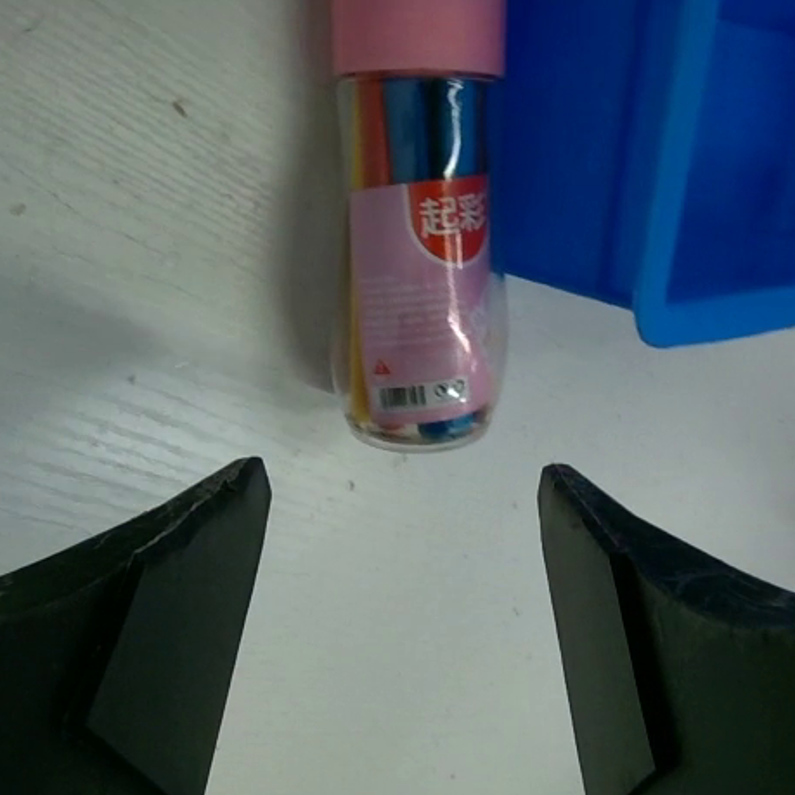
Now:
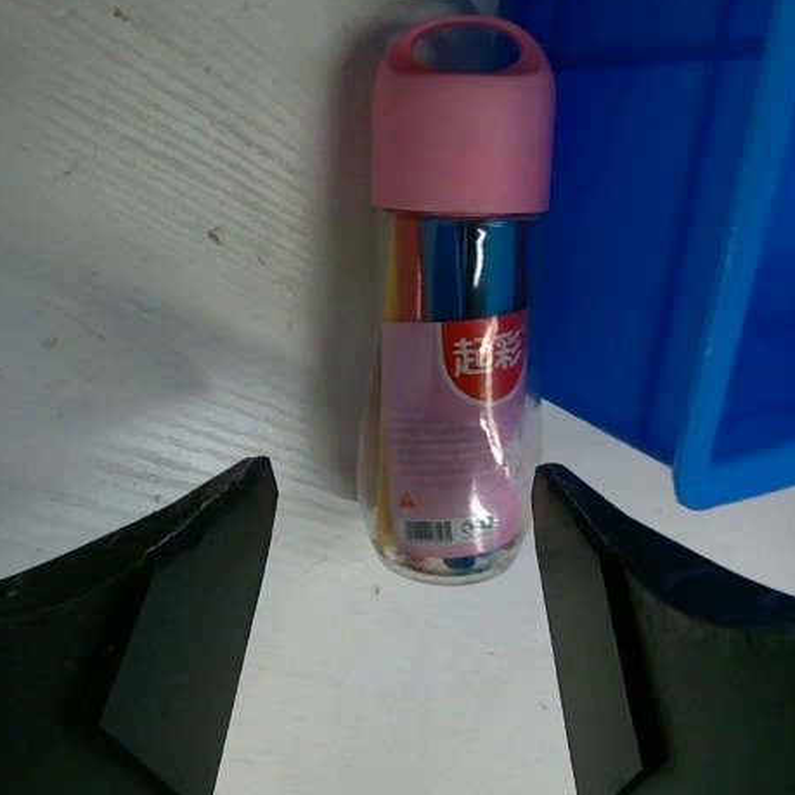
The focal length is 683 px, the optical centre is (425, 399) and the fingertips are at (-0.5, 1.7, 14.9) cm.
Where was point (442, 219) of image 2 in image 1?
[404, 79]
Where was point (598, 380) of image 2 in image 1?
[559, 240]
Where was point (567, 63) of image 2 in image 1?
out of view
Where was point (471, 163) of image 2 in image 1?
[432, 17]
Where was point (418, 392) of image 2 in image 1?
[387, 256]
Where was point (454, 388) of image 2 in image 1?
[422, 250]
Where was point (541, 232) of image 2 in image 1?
[501, 103]
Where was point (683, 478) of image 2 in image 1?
[643, 315]
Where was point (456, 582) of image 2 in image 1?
[430, 450]
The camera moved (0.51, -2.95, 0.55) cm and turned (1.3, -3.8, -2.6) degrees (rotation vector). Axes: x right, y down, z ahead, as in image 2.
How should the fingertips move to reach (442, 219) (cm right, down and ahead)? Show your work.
Same point in image 1: (404, 79)
Lens distortion: small
Without the rotation = (404, 79) rotated by (-1.3, 3.8, 2.6) degrees = (463, 98)
Disparity in y = 98 - 219 = -121 px
Pixels from centre = 98 - 399 = -301 px
Depth = (focal length * move down - pixels from centre * move ahead) / disparity = (683 * (-2.95) - (-301) * 0.55) / (-121) = (-2014.85 - (-165.55)) / (-121) = -1849.3 / (-121) = 15.3 cm
Right of the camera = (x - centre x) * depth / focal length = (442 - 425) * 15.3 / 683 = 0.4 cm
Down from the camera = (y - centre y) * depth / focal length = (219 - 399) * 15.3 / 683 = -4.0 cm
Offset = (right, down, depth) - fingertips = (0.4, -4.0, 15.3) - (-0.5, 1.7, 14.9) = (0.9, -5.7, 0.4) cm
Between the fingers? no
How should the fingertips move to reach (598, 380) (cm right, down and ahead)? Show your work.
Same point in image 1: (559, 240)
Lens distortion: small
Without the rotation = (559, 240) rotated by (-1.3, 3.8, 2.6) degrees = (613, 261)
Disparity in y = 261 - 380 = -119 px
Pixels from centre = 261 - 399 = -138 px
Depth = (focal length * move down - pixels from centre * move ahead) / disparity = (683 * (-2.95) - (-138) * 0.55) / (-119) = (-2014.85 - (-75.9)) / (-119) = -1938.95 / (-119) = 16.3 cm
Right of the camera = (x - centre x) * depth / focal length = (598 - 425) * 16.3 / 683 = 4.1 cm
Down from the camera = (y - centre y) * depth / focal length = (380 - 399) * 16.3 / 683 = -0.5 cm
Offset = (right, down, depth) - fingertips = (4.1, -0.5, 16.3) - (-0.5, 1.7, 14.9) = (4.6, -2.2, 1.4) cm
Between the fingers? no
